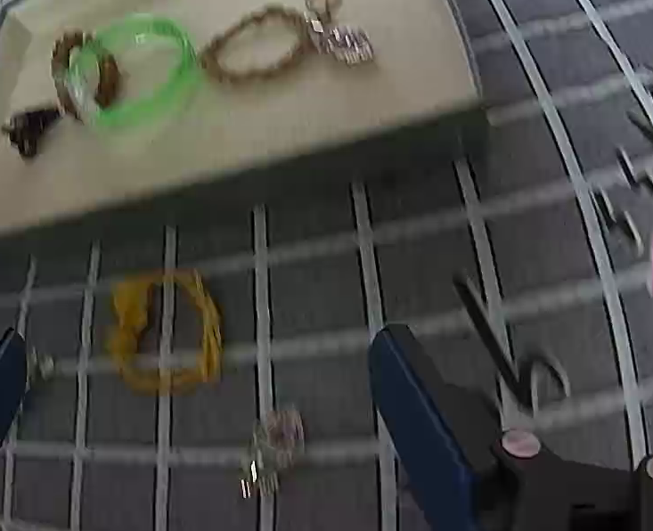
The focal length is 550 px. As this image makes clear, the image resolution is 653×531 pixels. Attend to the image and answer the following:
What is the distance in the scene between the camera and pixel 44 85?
0.314 metres

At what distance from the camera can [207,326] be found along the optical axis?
208 millimetres

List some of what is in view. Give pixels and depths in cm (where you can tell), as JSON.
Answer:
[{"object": "black clip", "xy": [30, 128], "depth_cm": 27.7}, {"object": "green bangle", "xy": [135, 88]}, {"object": "brown bead bracelet", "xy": [82, 61]}, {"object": "yellow bracelet", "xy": [167, 333]}, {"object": "charm", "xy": [265, 44], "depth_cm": 26.0}]

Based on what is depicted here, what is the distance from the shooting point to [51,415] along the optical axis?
0.220 metres

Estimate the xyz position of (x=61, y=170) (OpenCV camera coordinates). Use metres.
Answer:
(-0.145, -0.051, 0.273)

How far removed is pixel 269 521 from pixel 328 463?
0.097 ft

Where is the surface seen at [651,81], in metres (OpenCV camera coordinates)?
(0.142, -0.068, 0.192)

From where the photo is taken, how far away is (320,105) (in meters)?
0.238

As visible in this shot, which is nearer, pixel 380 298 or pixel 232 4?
pixel 380 298

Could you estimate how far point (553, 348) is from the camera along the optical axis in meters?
0.175

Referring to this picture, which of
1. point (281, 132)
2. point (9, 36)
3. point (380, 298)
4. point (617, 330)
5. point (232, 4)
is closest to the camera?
point (617, 330)

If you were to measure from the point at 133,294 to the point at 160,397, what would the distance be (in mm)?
47

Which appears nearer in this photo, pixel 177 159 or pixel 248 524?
pixel 248 524

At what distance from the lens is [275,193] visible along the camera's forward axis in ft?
0.717

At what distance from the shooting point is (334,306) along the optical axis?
204 mm

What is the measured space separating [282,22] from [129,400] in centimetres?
19.7

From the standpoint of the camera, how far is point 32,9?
327 millimetres

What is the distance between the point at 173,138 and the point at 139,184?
29 millimetres
